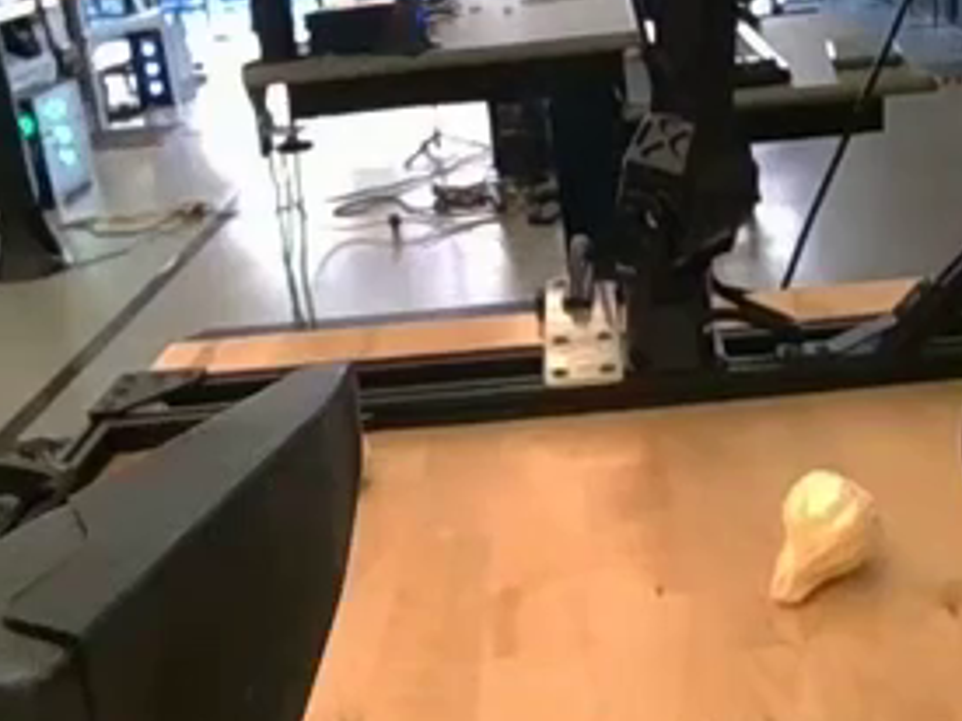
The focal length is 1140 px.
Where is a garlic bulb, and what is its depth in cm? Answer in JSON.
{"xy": [830, 537], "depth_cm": 51.3}
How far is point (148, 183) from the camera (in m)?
4.91
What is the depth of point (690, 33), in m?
0.65
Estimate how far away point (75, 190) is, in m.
4.71
